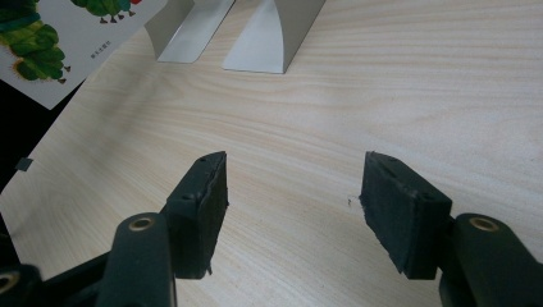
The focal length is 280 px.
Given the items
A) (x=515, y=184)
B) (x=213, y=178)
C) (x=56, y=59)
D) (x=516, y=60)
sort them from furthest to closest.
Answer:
(x=56, y=59), (x=516, y=60), (x=515, y=184), (x=213, y=178)

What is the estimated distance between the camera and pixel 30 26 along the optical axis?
0.848 ft

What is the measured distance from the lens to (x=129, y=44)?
1.466 ft

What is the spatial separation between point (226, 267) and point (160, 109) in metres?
0.200

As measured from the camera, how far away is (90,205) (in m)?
0.290

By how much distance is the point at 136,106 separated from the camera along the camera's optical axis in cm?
33.7

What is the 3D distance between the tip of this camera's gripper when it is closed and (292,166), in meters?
0.074

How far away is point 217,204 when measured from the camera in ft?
0.280

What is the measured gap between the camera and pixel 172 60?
1.123ft

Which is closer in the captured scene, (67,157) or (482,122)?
(482,122)

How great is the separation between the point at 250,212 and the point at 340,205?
6.1cm

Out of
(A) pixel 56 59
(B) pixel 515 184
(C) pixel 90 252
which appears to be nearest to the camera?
(B) pixel 515 184

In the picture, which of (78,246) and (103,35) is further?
(103,35)

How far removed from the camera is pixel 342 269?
0.143m

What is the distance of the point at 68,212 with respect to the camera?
30.5 centimetres

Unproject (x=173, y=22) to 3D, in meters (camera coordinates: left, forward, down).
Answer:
(0.130, 0.370, -0.175)

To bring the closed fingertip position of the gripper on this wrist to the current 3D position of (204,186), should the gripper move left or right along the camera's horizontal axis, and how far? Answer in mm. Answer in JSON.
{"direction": "left", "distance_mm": 27}

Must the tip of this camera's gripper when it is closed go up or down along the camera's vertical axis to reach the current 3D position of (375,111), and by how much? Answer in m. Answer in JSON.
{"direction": "up", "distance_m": 0.032}

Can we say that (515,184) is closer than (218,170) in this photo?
No

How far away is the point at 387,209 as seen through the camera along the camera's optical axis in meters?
0.083

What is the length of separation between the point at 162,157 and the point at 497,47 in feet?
0.861

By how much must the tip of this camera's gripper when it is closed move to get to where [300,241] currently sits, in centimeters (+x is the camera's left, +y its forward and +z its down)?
(-0.8, 4.8, 4.4)

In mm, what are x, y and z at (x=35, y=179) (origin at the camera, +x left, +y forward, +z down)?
(334, 391, 38)

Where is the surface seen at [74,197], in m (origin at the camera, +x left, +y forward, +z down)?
(0.222, 0.312, 0.050)

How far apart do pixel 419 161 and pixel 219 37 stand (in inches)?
9.95

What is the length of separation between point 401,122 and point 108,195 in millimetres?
276

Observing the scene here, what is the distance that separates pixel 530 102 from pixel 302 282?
5.71 inches
